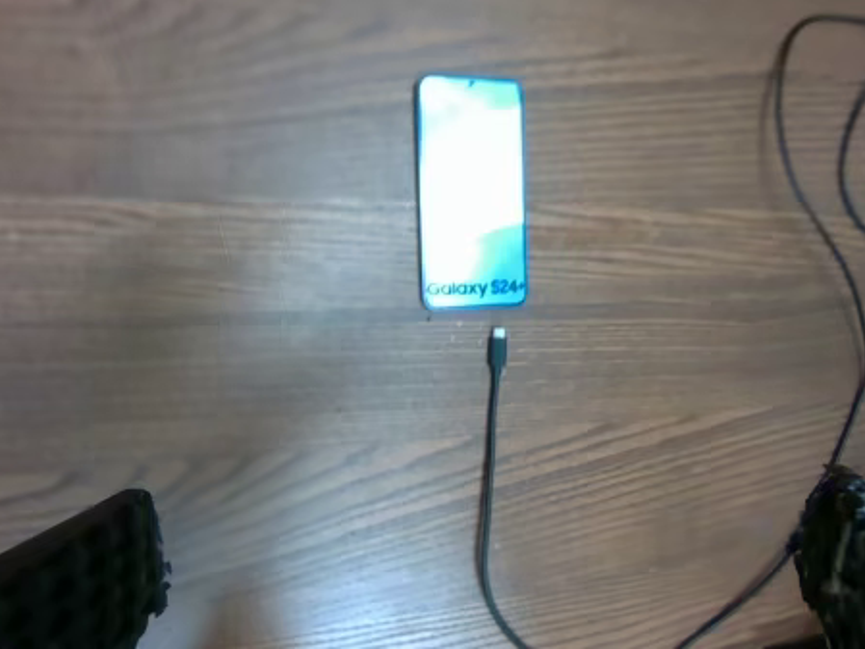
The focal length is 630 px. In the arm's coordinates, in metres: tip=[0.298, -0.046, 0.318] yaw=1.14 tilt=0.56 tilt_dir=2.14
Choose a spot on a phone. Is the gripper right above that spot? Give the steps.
Phone: pixel (471, 108)
Spot straight below the gripper: (304, 358)
Error right in the picture: about 0.108 m
Error up in the picture: about 0.168 m
Picture right, in the arm's axes = (cos(yaw), sin(yaw)) = (cos(1.14), sin(1.14)) = (0.418, 0.909)
Picture up, in the arm's axes = (-sin(yaw), cos(yaw)) = (-0.909, 0.418)
Move = error right * picture right + error up * picture up = 0.108 * (0.418, 0.909) + 0.168 * (-0.909, 0.418) = (-0.108, 0.168) m
Goal = tip + move = (0.298, -0.046) + (-0.108, 0.168) = (0.190, 0.122) m
Distance to move = sqrt((-0.108)^2 + 0.168^2) = 0.200 m
Lined up (within 0.02 m)? 0.200 >= 0.02, so no
